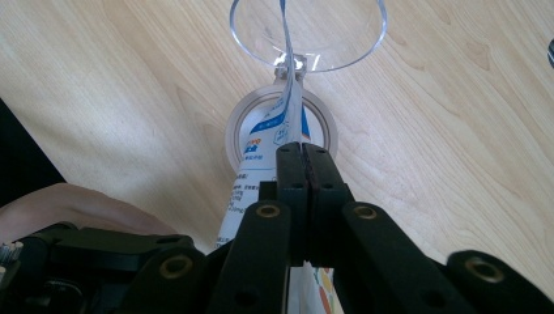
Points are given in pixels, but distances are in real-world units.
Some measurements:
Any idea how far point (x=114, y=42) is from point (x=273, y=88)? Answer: 19.1 cm
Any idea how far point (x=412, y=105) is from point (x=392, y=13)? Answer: 10.2 cm
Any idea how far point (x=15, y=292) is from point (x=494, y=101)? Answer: 41.1 cm
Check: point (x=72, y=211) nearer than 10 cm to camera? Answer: No
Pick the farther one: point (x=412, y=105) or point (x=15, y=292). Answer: Point (x=412, y=105)
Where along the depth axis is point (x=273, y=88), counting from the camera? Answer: 19.7 cm
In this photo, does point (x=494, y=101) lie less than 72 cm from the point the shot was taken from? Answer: Yes
